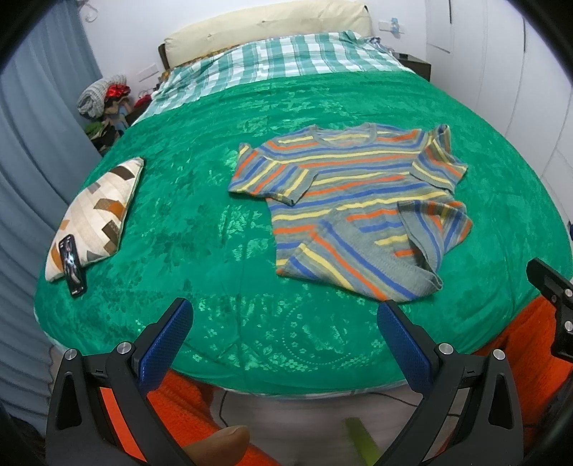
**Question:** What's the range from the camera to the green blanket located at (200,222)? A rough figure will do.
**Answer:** 16 inches.

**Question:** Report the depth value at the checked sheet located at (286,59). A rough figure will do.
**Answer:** 42 inches.

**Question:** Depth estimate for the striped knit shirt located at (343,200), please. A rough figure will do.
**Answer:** 15 inches.

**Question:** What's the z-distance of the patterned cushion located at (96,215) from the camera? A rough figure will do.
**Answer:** 16 inches.

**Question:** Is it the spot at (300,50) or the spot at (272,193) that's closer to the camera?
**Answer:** The spot at (272,193).

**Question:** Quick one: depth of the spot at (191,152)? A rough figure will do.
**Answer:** 23 inches.

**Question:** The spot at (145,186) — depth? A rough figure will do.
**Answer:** 21 inches.

